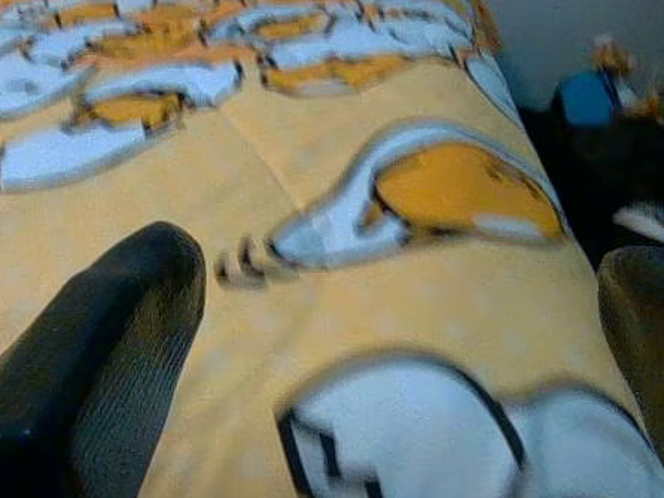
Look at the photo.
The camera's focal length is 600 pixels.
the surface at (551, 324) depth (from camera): 29.4 centimeters
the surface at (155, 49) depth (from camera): 63.7 centimeters
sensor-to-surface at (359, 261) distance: 31.8 centimeters
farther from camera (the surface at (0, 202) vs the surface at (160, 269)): the surface at (0, 202)
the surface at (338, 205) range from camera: 36.1 centimeters
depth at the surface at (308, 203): 36.5 centimeters
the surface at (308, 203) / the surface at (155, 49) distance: 37.2 centimeters
